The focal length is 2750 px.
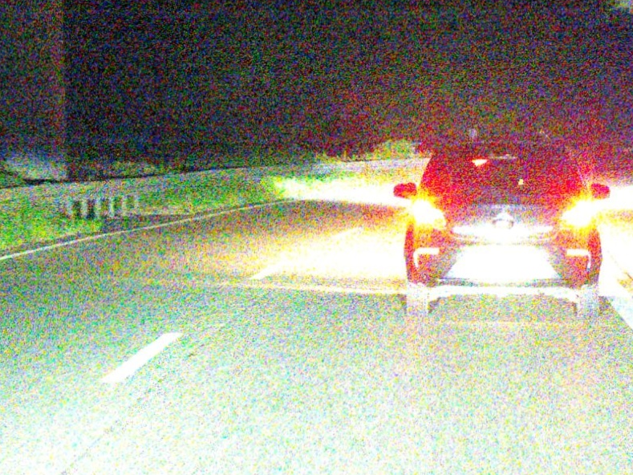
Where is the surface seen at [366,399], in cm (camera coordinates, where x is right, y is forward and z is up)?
(28, 1570, -92)

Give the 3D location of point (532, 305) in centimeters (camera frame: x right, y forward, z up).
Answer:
(168, 2136, -52)

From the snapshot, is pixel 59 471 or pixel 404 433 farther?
pixel 404 433

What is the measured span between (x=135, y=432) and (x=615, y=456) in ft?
8.33

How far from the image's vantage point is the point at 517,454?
13048 mm

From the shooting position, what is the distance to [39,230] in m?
37.5

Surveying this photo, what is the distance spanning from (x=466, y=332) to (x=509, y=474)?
27.4ft

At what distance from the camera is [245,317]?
2230 centimetres

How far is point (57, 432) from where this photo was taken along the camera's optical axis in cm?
1401

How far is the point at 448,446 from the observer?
1333 cm

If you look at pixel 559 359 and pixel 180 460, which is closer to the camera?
pixel 180 460

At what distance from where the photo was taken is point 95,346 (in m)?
19.3

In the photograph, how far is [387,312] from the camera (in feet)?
76.2

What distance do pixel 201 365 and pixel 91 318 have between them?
4500mm

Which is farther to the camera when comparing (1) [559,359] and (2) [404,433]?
(1) [559,359]

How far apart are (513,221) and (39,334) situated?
3873mm

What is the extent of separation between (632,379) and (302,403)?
2626mm

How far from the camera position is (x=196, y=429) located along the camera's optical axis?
14.1 meters

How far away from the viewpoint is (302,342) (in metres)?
19.6

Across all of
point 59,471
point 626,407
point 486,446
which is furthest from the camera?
point 626,407

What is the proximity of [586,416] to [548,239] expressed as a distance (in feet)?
21.4

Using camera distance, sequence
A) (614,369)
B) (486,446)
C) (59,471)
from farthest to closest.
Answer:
(614,369) → (486,446) → (59,471)

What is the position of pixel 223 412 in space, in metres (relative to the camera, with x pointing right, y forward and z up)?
(-0.50, 14.97, -0.94)
